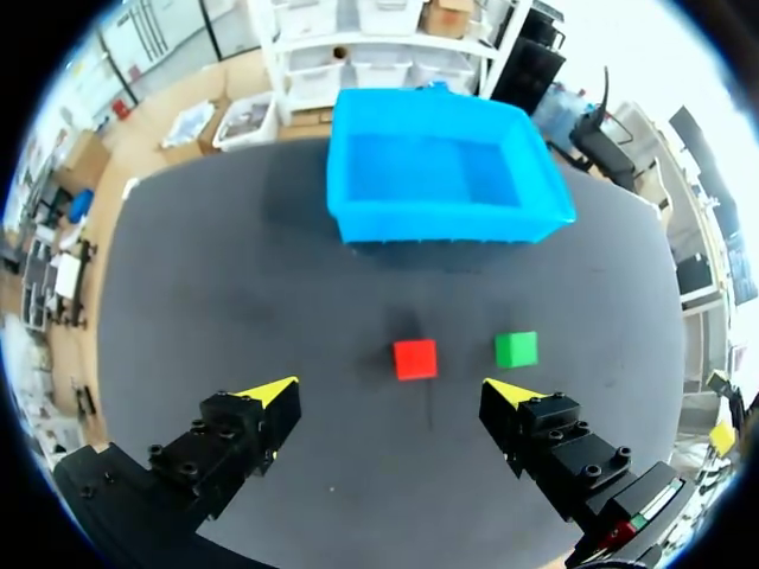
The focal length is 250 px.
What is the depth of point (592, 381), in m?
0.23
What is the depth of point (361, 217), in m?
0.19
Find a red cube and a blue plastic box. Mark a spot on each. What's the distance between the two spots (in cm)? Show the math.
Red cube: pixel (415, 356), depth ~ 19.0 cm
Blue plastic box: pixel (428, 162), depth ~ 26.6 cm
Offset across the image ~ 20.3 cm
Depth offset = 26.6 - 19.0 = 7.6 cm
Total distance = sqrt(offset across the image**2 + depth offset**2) = sqrt(20.3**2 + 7.6**2) = 21.7 cm
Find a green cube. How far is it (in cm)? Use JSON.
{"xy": [515, 349], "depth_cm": 19.9}
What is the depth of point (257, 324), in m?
0.21
